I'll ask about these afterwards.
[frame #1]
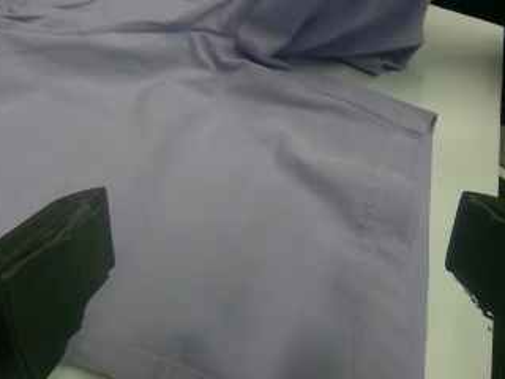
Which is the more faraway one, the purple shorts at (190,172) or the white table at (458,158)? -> white table
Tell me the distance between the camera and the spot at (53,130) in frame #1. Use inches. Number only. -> 7.9
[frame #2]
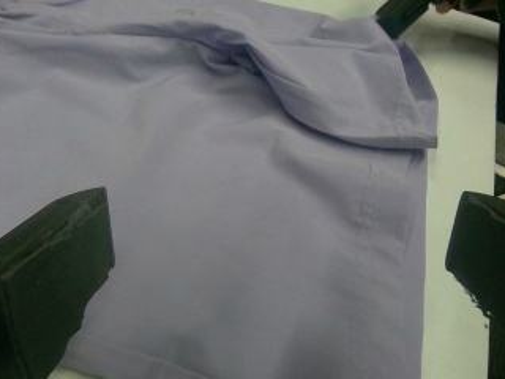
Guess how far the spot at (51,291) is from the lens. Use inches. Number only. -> 2.6
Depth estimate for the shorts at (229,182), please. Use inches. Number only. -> 7.4
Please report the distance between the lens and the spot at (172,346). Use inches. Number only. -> 5.0
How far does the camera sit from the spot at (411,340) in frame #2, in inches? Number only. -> 5.5
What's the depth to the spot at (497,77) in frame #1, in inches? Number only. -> 12.2
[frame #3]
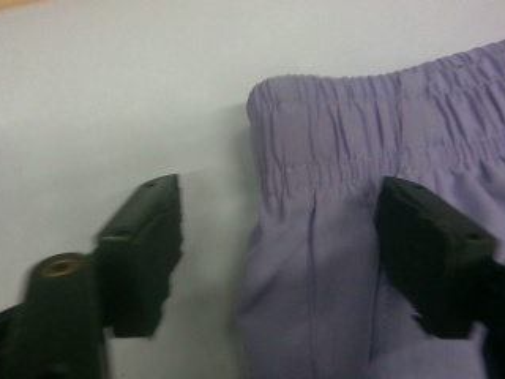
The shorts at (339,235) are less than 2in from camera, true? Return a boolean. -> False
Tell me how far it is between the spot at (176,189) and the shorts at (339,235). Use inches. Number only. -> 1.8
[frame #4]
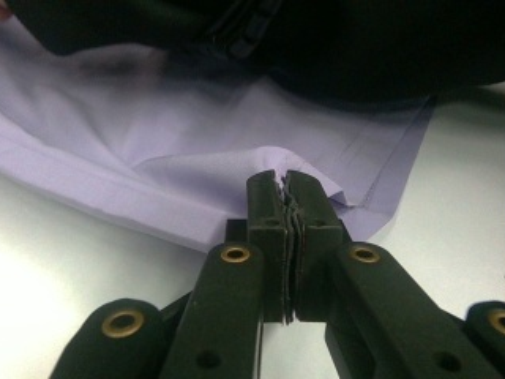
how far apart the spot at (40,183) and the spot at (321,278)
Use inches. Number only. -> 5.8
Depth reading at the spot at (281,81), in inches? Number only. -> 8.4
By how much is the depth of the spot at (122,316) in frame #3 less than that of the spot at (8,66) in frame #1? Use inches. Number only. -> 6.6
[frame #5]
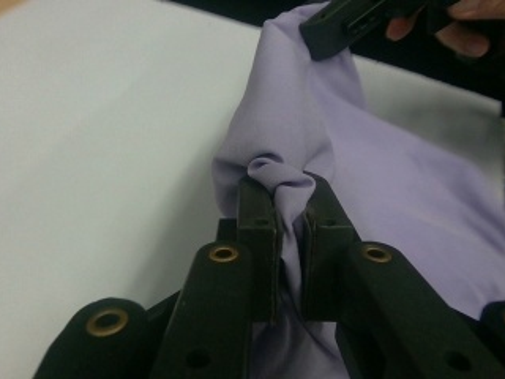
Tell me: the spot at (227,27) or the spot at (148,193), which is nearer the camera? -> spot at (148,193)
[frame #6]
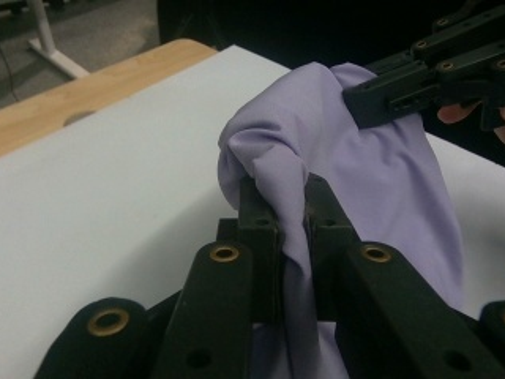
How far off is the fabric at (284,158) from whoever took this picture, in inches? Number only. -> 3.7
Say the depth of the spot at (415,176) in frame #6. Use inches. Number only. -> 6.6
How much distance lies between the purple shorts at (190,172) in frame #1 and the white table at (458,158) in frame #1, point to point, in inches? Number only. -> 6.9
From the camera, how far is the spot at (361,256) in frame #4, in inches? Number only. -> 2.9
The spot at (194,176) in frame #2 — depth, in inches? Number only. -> 7.4
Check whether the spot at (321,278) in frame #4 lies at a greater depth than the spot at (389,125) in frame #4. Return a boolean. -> False
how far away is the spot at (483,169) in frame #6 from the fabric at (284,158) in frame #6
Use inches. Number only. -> 15.1
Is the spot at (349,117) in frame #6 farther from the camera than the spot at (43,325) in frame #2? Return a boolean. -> True
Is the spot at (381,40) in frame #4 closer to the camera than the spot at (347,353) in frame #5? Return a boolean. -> False
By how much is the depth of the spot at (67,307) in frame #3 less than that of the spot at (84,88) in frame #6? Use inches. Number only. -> 14.4
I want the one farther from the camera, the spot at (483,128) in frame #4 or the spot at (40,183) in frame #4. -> spot at (483,128) in frame #4
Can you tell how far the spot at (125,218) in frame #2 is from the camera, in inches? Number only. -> 6.4
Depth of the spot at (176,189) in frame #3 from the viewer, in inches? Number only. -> 3.5
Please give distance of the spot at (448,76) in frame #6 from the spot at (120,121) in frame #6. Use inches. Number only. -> 12.0
